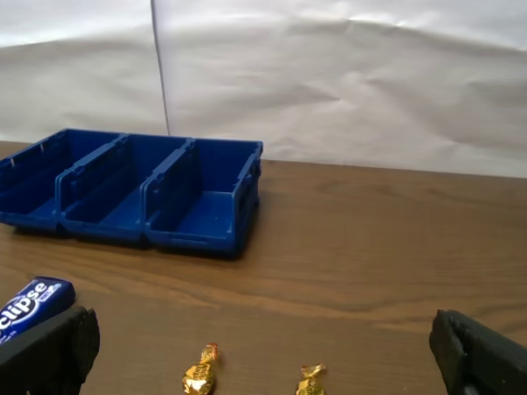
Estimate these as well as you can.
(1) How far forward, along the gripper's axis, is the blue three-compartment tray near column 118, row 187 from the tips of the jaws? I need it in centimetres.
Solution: 34.7 centimetres
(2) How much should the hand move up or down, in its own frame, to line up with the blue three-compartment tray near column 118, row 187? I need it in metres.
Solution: Down: 0.134 metres
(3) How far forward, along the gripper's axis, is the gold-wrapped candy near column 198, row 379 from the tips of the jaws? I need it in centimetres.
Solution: 9.3 centimetres
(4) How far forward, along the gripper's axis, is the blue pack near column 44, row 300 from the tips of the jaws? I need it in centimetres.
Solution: 14.7 centimetres
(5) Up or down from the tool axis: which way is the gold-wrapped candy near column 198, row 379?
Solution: Down
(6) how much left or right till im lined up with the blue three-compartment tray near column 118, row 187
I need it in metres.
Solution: Left: 0.204 metres
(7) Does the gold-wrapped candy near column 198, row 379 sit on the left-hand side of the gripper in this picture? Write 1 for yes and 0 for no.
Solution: 1
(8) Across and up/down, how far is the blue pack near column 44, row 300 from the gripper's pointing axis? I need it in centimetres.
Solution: Left: 19.0 centimetres, then down: 14.1 centimetres
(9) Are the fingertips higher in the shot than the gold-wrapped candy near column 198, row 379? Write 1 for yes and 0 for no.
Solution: 1
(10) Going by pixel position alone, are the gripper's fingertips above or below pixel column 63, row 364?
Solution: Above
